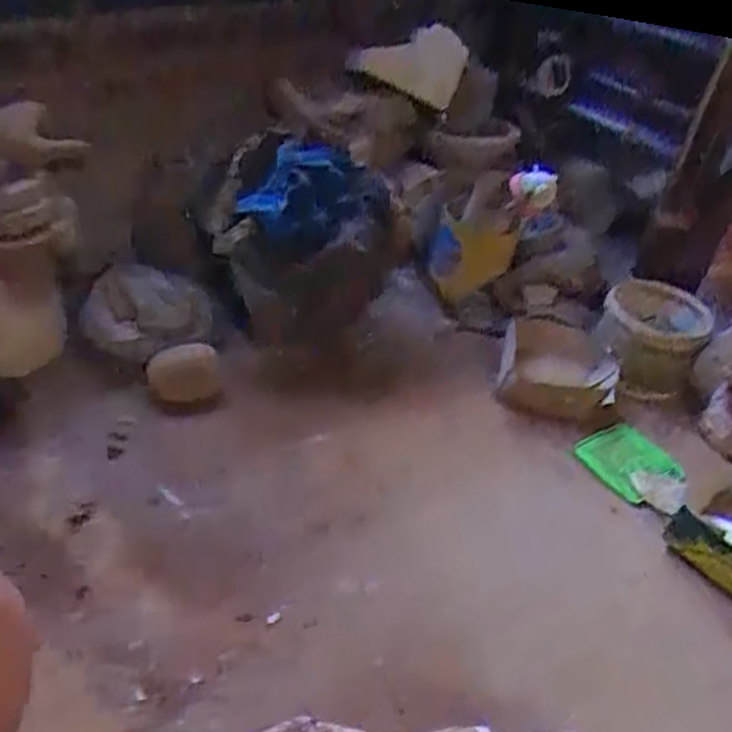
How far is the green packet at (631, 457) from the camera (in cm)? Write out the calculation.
Opposite edges: (578, 441), (644, 501)
Real size ≈ 14.1 cm
Size in the image = √((644 − 578)² + (501 − 441)²) = 89 px
Focal length ≈ 780 px
Depth = focal length × real size ÷ size in the image = 780 × 14.1 ÷ 89 = 123.6 cm
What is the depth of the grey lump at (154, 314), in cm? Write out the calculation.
Opposite edges: (79, 315), (213, 315)
Real size ≈ 22.1 cm
Size in the image = 213 − 79 = 134 px
Depth = focal length × real size ÷ size in the image = 780 × 22.1 ÷ 134 = 128.6 cm
